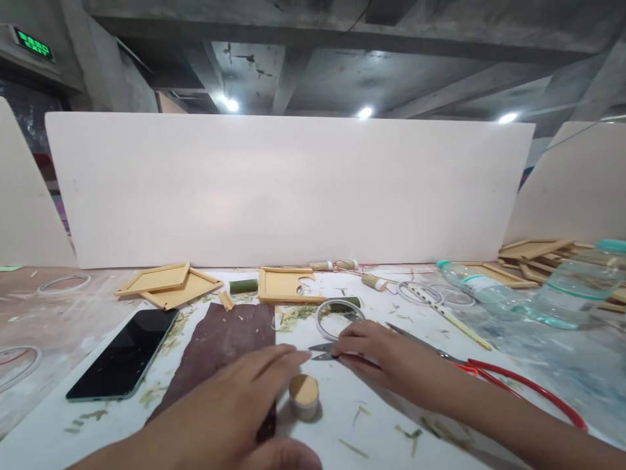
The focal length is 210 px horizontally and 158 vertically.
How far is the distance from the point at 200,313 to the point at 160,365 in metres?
0.111

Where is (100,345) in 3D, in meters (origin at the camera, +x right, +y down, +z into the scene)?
(-0.325, 0.226, 0.263)

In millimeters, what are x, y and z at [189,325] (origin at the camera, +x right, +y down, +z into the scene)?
(-214, 207, 325)

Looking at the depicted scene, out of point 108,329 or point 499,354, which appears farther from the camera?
point 499,354

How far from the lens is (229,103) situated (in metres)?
3.892

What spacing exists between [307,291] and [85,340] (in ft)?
1.325

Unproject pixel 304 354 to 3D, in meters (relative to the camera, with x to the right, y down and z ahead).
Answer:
(-0.011, 0.176, 0.234)

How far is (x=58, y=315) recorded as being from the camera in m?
0.315

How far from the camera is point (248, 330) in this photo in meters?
0.334

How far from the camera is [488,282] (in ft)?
1.696

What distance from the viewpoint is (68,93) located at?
1481mm

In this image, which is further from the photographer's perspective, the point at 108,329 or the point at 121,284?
the point at 121,284

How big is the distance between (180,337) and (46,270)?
533 mm

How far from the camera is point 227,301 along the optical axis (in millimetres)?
389

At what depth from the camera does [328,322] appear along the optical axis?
38.1 cm

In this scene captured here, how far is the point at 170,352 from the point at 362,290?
1.309 ft

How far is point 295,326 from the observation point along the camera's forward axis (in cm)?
36.0

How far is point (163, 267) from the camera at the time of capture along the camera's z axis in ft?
1.596

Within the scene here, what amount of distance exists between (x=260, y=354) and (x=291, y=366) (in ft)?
0.114

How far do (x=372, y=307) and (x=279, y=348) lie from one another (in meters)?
0.269

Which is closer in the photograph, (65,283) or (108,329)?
(108,329)
